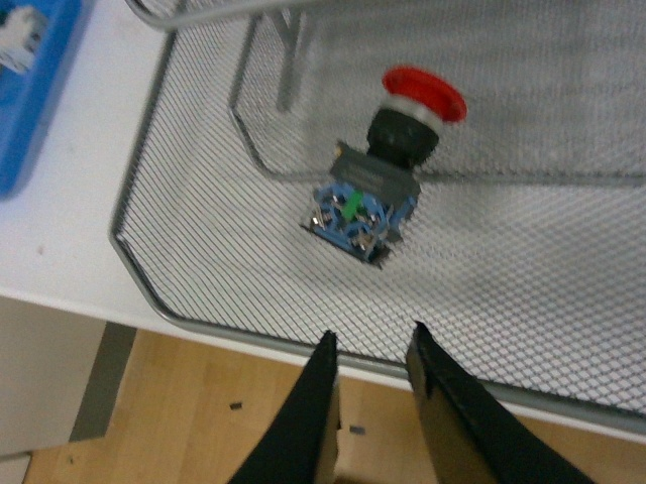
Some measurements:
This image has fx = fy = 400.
[request] For this image, is pixel [47, 203] less than 330 mm away from the camera?
[reply] no
[request] Which is further into the scene, pixel [64, 27] or pixel [215, 426]? Answer in a sentence.
[reply] Looking at pixel [64, 27] and pixel [215, 426], the one further back is pixel [215, 426].
[request] In this picture, how far from the camera is pixel [206, 429]? A rough figure will do. Answer in a sentence.
[reply] The z-distance from the camera to pixel [206, 429] is 1145 mm.
